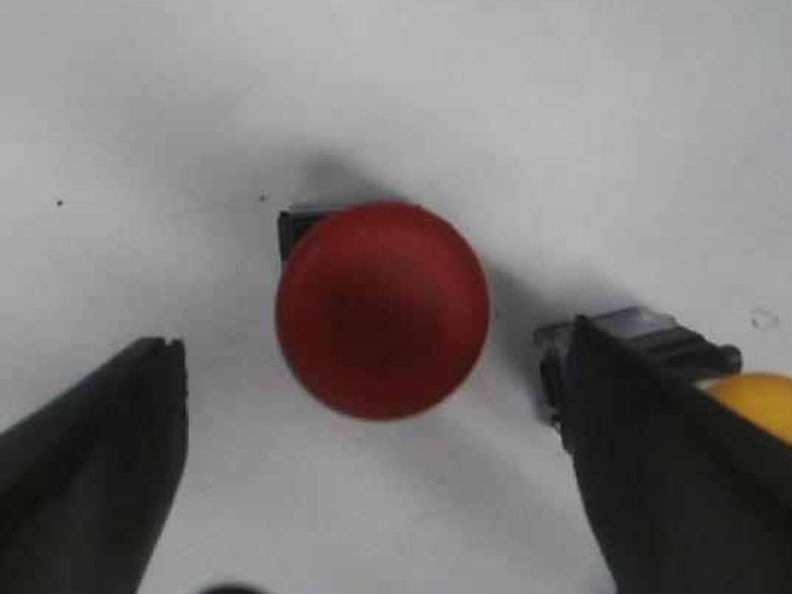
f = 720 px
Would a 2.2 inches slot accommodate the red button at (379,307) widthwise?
Yes
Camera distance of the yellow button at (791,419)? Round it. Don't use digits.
Five inches
